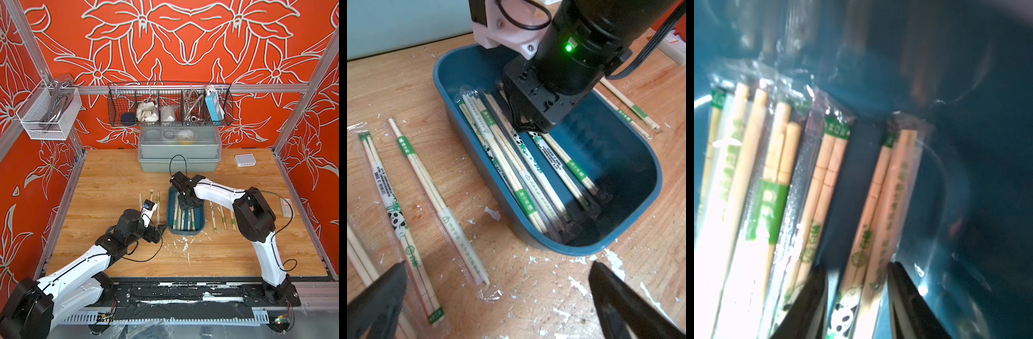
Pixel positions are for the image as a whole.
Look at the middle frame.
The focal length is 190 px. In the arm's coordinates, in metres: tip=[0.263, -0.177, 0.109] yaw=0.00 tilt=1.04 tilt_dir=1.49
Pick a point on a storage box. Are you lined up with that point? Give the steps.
Storage box: pixel (618, 152)
Where the gripper would land if lowered straight down: (482, 280)
Gap right in the picture ~ 0.153 m
Gap up in the picture ~ 0.121 m
Picture right, in the arm's axes = (cos(yaw), sin(yaw)) = (cos(0.00), sin(0.00)) = (1.000, 0.000)
Picture up, in the arm's axes = (-sin(yaw), cos(yaw)) = (0.000, 1.000)
Move = gap right * picture right + gap up * picture up = 0.153 * (1.000, 0.000) + 0.121 * (0.000, 1.000) = (0.153, 0.121) m
Target = tip + move = (0.263, -0.177) + (0.153, 0.121) = (0.416, -0.056) m
Distance to move = sqrt(0.153**2 + 0.121**2) = 0.195 m
Lined up (within 0.02 m)? 0.195 >= 0.02, so no
